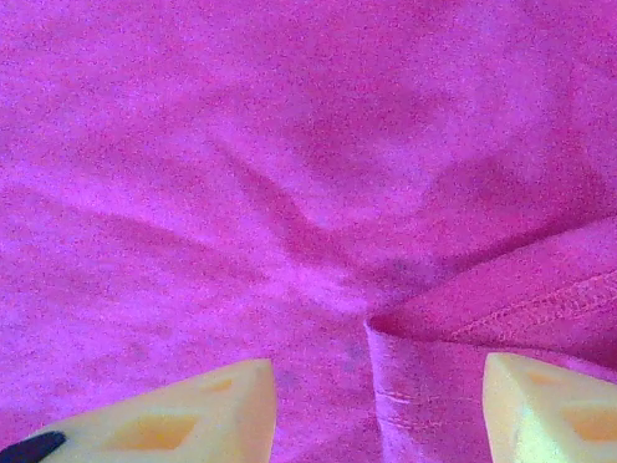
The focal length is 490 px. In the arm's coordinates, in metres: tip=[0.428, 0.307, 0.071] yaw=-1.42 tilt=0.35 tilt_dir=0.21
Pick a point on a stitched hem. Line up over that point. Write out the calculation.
Stitched hem: at (572, 295)
Spot straight below the gripper: (382, 304)
Gap right in the picture: about 0.053 m
Gap up in the picture: about 0.003 m
Picture right, in the arm's axes = (cos(yaw), sin(yaw)) = (cos(-1.42), sin(-1.42)) = (0.150, -0.989)
Picture up, in the arm's axes = (-sin(yaw), cos(yaw)) = (0.989, 0.150)
Move = gap right * picture right + gap up * picture up = 0.053 * (0.150, -0.989) + 0.003 * (0.989, 0.150) = (0.011, -0.052) m
Target = tip + move = (0.428, 0.307) + (0.011, -0.052) = (0.439, 0.255) m
Length of the move = sqrt(0.011^2 + (-0.052)^2) = 0.053 m
Lined up before moving (within 0.02 m)? 0.053 >= 0.02, so no
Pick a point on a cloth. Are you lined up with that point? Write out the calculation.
Cloth: at (287, 121)
Spot straight below the gripper: (382, 304)
Gap right in the picture: about -0.025 m
Gap up in the picture: about 0.052 m
Picture right, in the arm's axes = (cos(yaw), sin(yaw)) = (cos(-1.42), sin(-1.42)) = (0.150, -0.989)
Picture up, in the arm's axes = (-sin(yaw), cos(yaw)) = (0.989, 0.150)
Move = gap right * picture right + gap up * picture up = -0.025 * (0.150, -0.989) + 0.052 * (0.989, 0.150) = (0.048, 0.033) m
Target = tip + move = (0.428, 0.307) + (0.048, 0.033) = (0.476, 0.340) m
Length of the move = sqrt(0.048^2 + 0.033^2) = 0.058 m
Lined up (within 0.02 m)? 0.058 >= 0.02, so no
